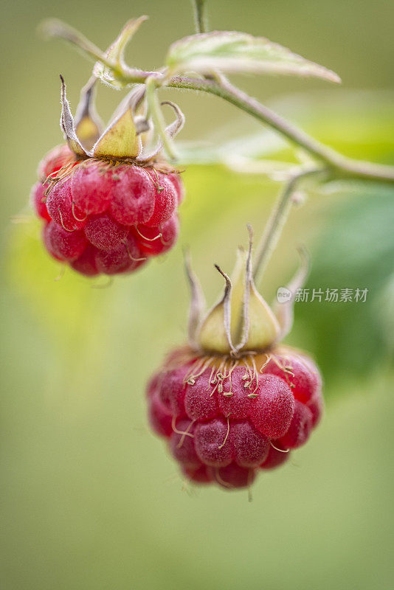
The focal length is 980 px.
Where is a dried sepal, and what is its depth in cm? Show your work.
Location: (252, 311)
Opposite edges: (248, 227), (257, 349)
Apparent span = sqrt((257 - 248)**2 + (349 - 227)**2) = 122 px
True span ~ 1.4 cm
Depth = focal length * true span / apparent span = 980 * 1.4 / 122 = 11.2 cm
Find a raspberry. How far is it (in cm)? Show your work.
Location: (108, 188)
Opposite edges: (93, 77), (113, 272)
Apparent span = sqrt((113 - 93)**2 + (272 - 77)**2) = 196 px
True span ~ 2.0 cm
Depth = focal length * true span / apparent span = 980 * 2.0 / 196 = 10.0 cm
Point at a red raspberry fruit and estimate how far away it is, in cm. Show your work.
Location: (234, 411)
Opposite edges: (151, 425), (321, 398)
Apparent span = sqrt((321 - 151)**2 + (425 - 398)**2) = 172 px
True span ~ 1.9 cm
Depth = focal length * true span / apparent span = 980 * 1.9 / 172 = 10.8 cm
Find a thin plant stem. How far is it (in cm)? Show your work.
Location: (278, 222)
Opposite edges: (253, 276), (303, 170)
Apparent span = sqrt((303 - 253)**2 + (276 - 170)**2) = 117 px
True span ~ 1.4 cm
Depth = focal length * true span / apparent span = 980 * 1.4 / 117 = 11.7 cm
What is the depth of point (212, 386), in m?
0.108
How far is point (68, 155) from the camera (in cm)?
10.5
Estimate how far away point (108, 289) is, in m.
0.158
